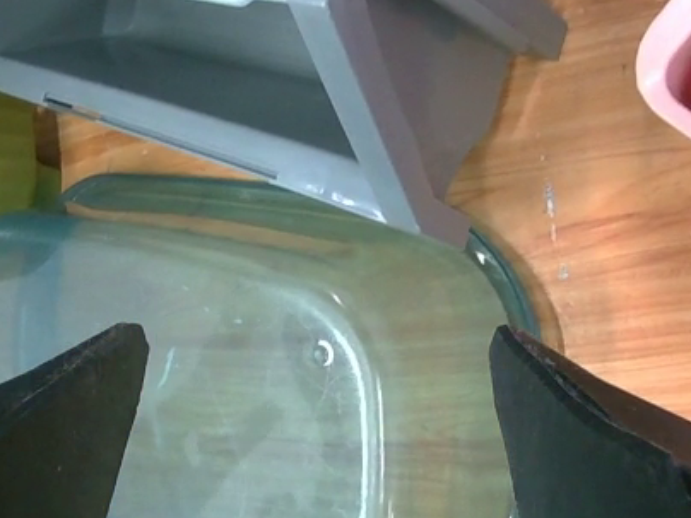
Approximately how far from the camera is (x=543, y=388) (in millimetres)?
113

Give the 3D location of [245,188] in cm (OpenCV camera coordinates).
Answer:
(-5.8, -4.0, 38.3)

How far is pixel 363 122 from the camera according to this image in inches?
7.42

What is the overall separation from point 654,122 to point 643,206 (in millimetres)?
34

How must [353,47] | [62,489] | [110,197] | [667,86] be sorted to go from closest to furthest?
[62,489]
[353,47]
[667,86]
[110,197]

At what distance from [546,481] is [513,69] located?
0.743ft

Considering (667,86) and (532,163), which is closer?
(667,86)

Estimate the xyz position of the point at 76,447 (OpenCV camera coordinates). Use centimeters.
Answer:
(-4.6, 3.2, 11.4)

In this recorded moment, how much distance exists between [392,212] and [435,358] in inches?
4.72

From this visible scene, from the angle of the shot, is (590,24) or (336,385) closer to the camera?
(590,24)

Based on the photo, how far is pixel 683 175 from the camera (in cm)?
26.3

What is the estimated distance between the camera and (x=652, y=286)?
0.889 ft

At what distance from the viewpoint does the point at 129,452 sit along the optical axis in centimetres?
45.0

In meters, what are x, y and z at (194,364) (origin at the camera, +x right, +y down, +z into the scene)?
(-0.094, 0.066, 0.412)

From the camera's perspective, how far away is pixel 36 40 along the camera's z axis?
38.7cm

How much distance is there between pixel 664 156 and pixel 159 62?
0.264 m

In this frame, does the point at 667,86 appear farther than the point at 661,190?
No

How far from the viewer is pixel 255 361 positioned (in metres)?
0.386

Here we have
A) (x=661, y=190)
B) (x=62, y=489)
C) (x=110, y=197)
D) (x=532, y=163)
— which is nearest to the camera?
(x=62, y=489)

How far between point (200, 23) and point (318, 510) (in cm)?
29.0

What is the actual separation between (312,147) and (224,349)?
17.8 cm

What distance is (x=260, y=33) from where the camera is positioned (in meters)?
0.369

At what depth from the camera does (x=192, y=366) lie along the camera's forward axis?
414 millimetres
